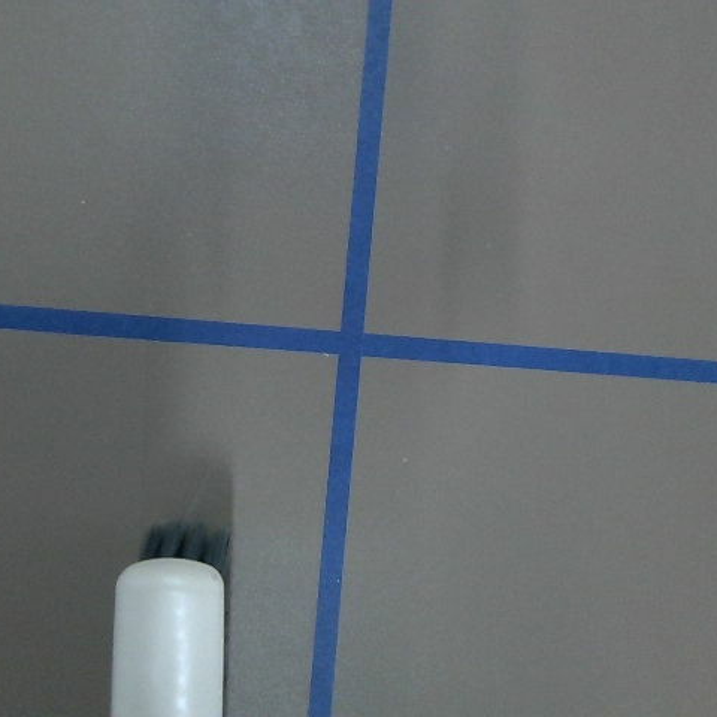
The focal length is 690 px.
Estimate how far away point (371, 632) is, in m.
0.299
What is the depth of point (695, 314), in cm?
30.6
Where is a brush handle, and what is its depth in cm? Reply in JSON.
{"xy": [169, 598], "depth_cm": 23.8}
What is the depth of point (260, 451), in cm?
29.4
